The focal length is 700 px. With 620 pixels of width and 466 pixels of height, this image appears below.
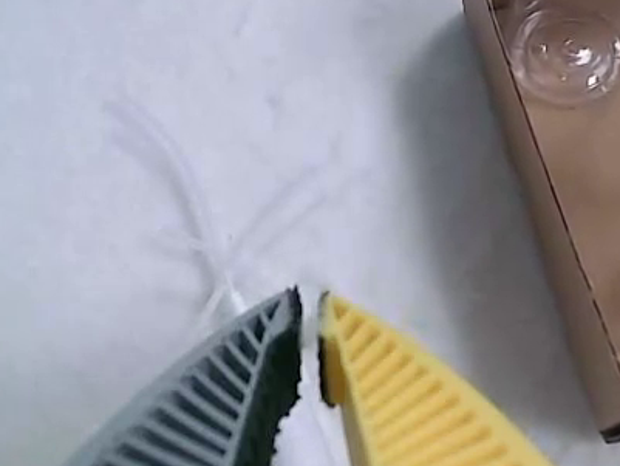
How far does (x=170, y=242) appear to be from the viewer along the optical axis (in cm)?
24.4

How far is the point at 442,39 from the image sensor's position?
0.253 metres

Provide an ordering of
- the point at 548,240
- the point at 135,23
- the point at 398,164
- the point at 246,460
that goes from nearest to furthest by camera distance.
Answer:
the point at 246,460
the point at 548,240
the point at 398,164
the point at 135,23

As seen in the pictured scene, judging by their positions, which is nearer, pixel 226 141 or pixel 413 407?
pixel 413 407

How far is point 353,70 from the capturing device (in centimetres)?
25.6

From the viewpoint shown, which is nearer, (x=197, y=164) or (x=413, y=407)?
(x=413, y=407)

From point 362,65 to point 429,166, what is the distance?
0.163ft

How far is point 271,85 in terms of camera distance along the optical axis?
10.28 inches

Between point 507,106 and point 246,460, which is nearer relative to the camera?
point 246,460

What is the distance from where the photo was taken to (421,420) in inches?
4.13

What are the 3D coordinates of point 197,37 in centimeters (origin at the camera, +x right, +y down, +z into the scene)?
(-4.5, -7.8, 27.8)

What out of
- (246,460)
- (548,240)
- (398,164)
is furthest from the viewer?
(398,164)

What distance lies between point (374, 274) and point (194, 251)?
2.49 inches

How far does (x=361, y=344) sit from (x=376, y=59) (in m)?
0.155

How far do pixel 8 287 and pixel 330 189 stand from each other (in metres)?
0.117

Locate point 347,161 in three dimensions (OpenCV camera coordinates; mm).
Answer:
(13, -25, 242)

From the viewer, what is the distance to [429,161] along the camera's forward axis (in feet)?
0.772

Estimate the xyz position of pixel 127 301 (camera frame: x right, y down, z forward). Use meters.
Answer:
(-0.061, 0.023, 0.239)

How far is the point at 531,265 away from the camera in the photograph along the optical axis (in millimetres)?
214

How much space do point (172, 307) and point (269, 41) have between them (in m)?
0.109

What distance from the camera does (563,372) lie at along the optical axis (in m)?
0.200

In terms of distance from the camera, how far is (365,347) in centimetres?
12.6

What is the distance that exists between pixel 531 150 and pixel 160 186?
132mm
